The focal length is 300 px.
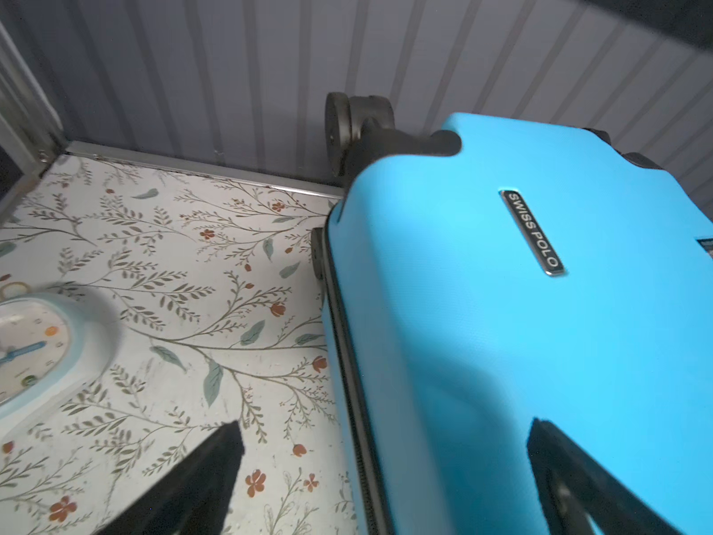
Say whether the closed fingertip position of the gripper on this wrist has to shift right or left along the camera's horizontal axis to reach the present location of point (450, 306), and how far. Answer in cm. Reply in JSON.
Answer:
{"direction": "right", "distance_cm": 3.2}

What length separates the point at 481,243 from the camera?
145mm

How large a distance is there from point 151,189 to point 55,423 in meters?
0.250

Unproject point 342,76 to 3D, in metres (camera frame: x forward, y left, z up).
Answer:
(0.366, 0.015, 0.216)

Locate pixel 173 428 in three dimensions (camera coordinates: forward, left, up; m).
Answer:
(0.271, 0.154, -0.127)

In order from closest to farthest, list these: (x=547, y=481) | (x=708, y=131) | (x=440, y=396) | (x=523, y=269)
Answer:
(x=547, y=481)
(x=440, y=396)
(x=523, y=269)
(x=708, y=131)

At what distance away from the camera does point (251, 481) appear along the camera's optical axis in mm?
258

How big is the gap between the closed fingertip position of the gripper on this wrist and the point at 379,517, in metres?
0.056

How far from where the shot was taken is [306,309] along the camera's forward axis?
0.349 metres

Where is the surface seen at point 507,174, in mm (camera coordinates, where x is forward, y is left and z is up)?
(182, -97, 55)

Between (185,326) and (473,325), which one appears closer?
(473,325)

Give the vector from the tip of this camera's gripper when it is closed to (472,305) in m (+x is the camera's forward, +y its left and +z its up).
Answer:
(0.031, -0.042, 0.036)

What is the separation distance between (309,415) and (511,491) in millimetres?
230

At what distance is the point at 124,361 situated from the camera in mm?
293

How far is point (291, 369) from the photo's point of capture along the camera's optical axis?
12.27 inches

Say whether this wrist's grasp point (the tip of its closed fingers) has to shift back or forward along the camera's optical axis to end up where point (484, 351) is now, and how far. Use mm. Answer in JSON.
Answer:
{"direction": "forward", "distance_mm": 21}

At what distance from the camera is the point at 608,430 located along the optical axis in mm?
104

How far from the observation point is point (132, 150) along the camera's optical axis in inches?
17.68

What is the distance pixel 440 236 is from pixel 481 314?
0.041 metres

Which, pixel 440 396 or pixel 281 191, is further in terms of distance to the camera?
pixel 281 191

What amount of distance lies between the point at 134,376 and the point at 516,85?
50.7 centimetres

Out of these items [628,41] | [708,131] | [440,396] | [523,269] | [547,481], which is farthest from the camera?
[708,131]

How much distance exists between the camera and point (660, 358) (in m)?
0.123

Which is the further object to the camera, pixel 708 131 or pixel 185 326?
pixel 708 131

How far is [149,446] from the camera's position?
0.262 m

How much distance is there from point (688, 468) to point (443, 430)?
96mm

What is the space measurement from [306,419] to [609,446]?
0.801 ft
